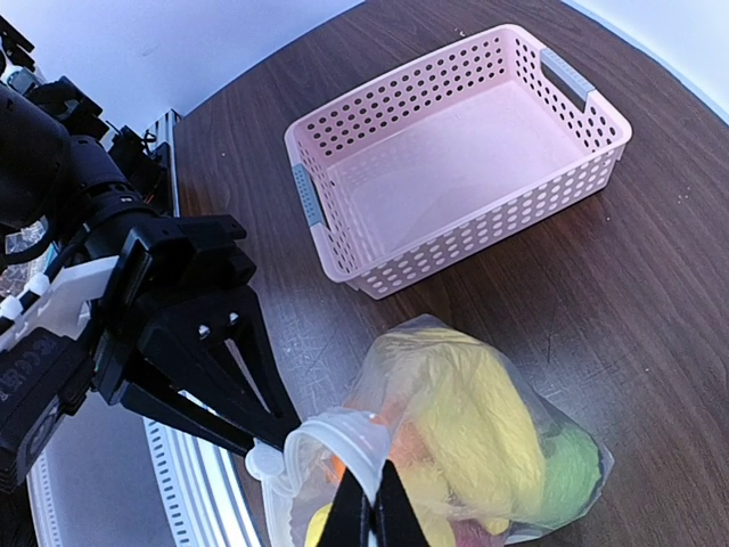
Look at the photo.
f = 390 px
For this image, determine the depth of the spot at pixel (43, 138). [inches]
about 4.5 in

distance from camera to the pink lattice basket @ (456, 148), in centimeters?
about 41.5 cm

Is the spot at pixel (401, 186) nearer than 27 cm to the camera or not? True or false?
false

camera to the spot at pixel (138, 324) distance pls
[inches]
about 5.1 in

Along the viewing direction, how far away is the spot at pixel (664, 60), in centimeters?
about 36.2 cm

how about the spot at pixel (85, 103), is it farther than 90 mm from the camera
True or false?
true

